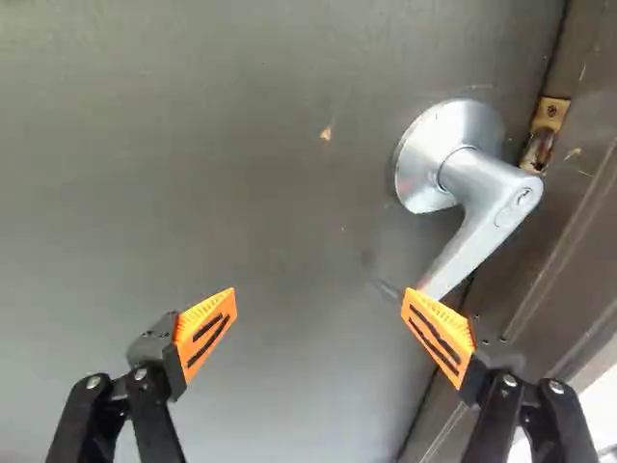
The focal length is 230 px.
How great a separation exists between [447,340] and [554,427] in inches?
2.04

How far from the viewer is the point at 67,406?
0.292ft

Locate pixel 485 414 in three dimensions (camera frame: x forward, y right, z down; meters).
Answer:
(0.089, 0.066, 0.068)

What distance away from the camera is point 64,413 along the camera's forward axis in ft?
0.28

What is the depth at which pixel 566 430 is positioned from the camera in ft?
0.26

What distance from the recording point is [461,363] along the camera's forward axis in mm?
117

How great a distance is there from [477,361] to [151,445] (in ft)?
0.46

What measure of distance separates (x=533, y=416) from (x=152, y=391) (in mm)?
167

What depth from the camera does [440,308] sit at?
5.79 inches

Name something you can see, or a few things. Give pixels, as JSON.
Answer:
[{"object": "silver lever handle", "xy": [478, 218]}]

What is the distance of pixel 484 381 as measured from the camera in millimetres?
106

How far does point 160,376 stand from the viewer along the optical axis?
10.8cm

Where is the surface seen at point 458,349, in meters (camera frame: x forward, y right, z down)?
(0.119, 0.073, 0.056)

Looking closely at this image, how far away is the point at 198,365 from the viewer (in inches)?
5.36
